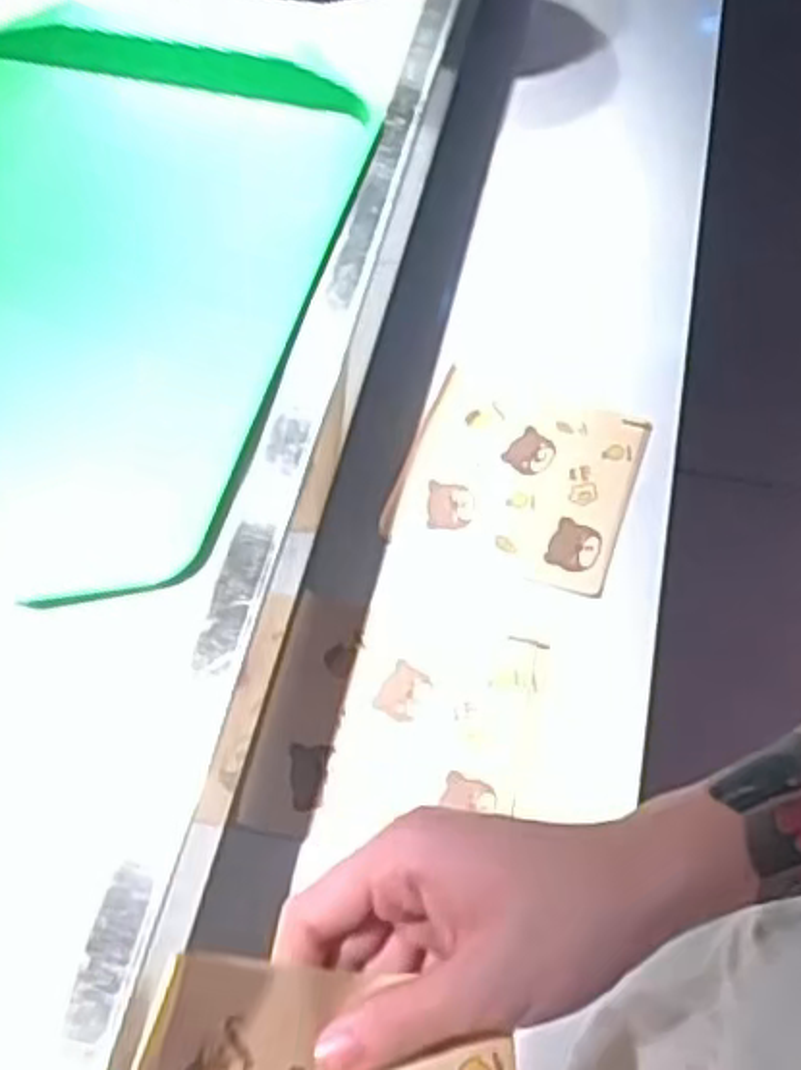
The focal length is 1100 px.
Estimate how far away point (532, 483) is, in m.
0.691
